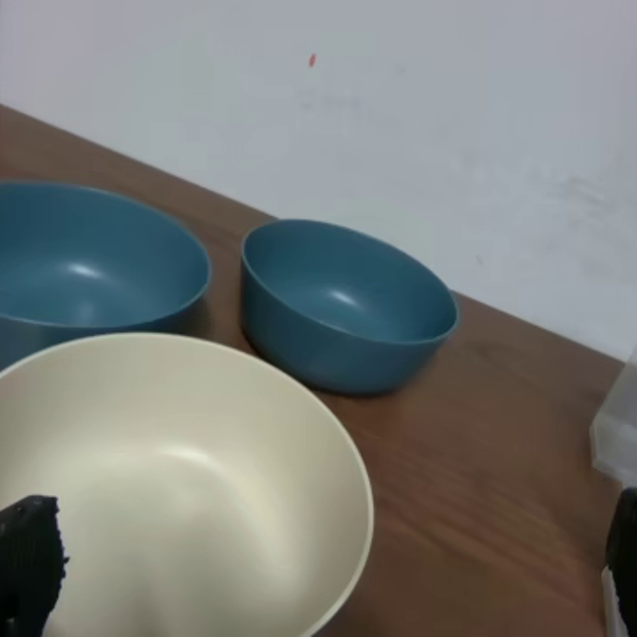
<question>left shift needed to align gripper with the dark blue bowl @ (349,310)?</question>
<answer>nope</answer>
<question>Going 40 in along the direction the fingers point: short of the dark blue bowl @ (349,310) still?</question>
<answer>nope</answer>
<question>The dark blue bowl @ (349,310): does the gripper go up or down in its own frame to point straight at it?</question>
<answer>down</answer>
